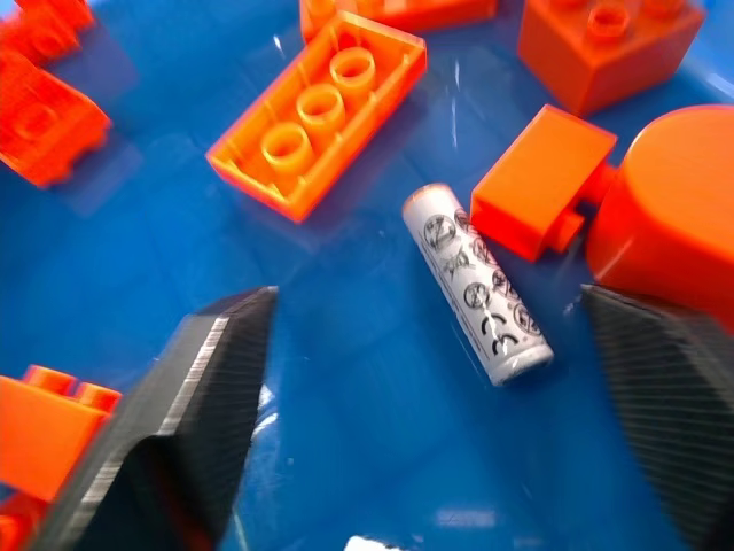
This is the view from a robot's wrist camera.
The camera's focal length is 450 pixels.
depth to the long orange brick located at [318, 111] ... 5.3 inches.
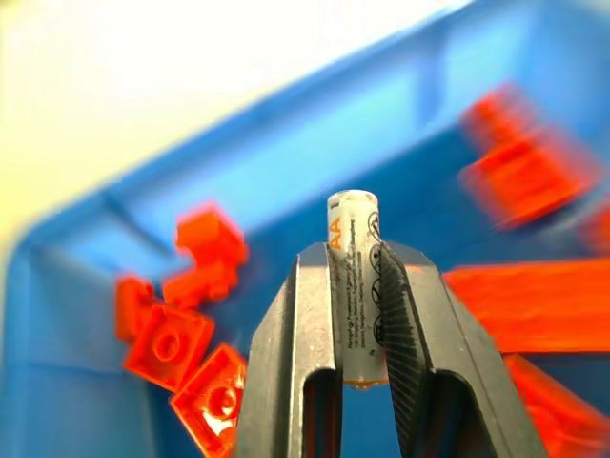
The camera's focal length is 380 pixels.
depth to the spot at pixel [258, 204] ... 6.9 inches.
